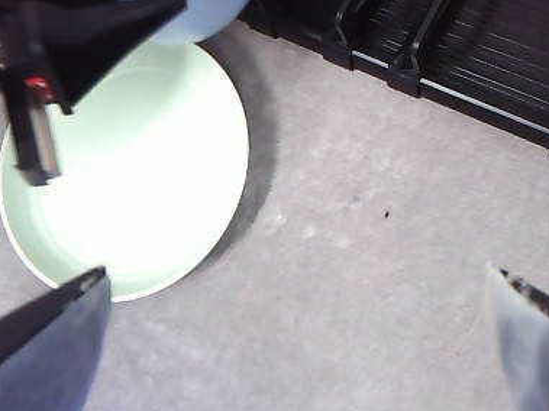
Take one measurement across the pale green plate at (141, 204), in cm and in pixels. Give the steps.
True size ≈ 19.7 cm
Opposite edges: (20, 256), (241, 108)
Apparent size = √((241 − 20)² + (256 − 108)²) = 266 px
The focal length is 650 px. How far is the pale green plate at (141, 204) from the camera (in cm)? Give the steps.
Depth = focal length × true size ÷ apparent size = 650 × 19.7 ÷ 266 = 48.1 cm
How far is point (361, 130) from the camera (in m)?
0.45
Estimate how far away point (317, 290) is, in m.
0.43
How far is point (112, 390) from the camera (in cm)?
45.8
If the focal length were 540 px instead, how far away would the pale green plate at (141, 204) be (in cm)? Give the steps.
Depth = focal length × true size ÷ apparent size = 540 × 19.7 ÷ 266 = 40.0 cm
